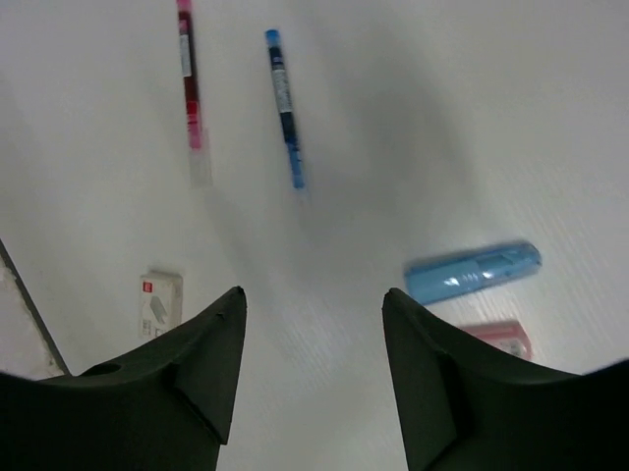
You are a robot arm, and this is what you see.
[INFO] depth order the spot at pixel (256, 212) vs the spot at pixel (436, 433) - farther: the spot at pixel (256, 212)
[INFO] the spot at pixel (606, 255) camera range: 0.237 metres
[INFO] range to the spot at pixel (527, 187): 0.244 metres
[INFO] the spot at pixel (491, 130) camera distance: 0.244 metres
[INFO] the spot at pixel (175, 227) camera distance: 0.314 metres
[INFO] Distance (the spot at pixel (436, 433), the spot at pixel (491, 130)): 0.213 metres
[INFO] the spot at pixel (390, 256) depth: 0.272 metres
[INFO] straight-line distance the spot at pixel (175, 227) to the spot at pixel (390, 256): 0.174 metres
